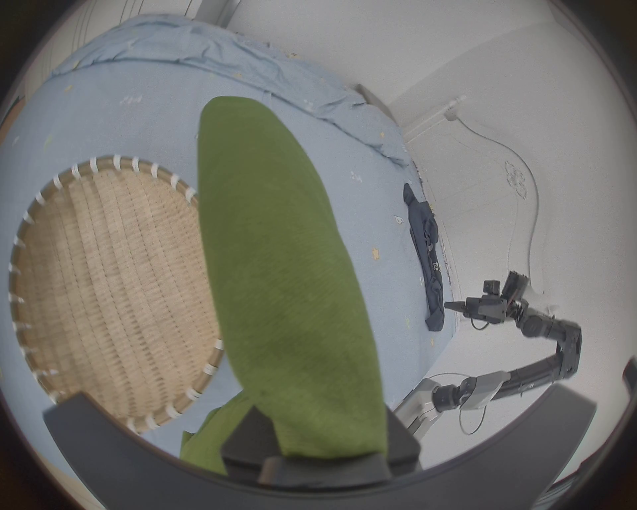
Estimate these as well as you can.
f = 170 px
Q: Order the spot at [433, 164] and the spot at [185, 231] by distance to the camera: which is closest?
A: spot at [185, 231]
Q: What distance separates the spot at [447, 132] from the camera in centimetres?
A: 82.7
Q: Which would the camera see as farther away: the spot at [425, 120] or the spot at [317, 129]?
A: spot at [425, 120]
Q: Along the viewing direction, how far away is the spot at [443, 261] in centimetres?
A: 84.8
